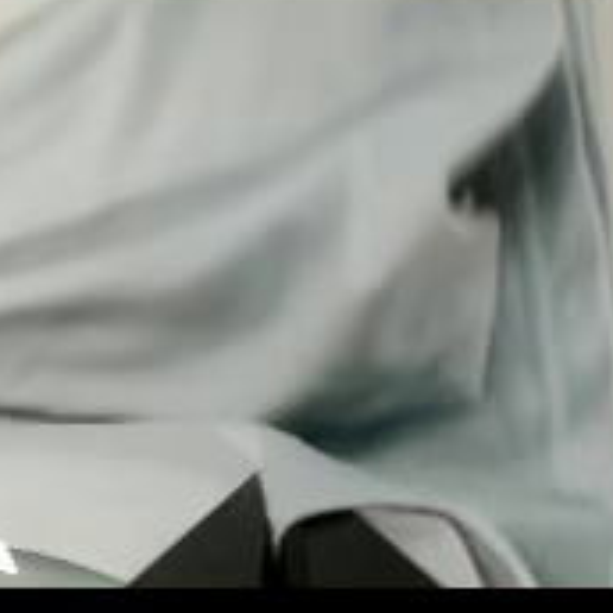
Prompt: what is distance of pixel (315, 543) to the camera
Response: 15.0 cm

Prompt: Range to pixel (304, 497)?
Response: 17.5 cm

Prompt: hey which is further back, pixel (365, 561) or pixel (333, 514)
Response: pixel (333, 514)

Prompt: how far is pixel (176, 554) from pixel (301, 543) in real life
Response: 2.7 cm

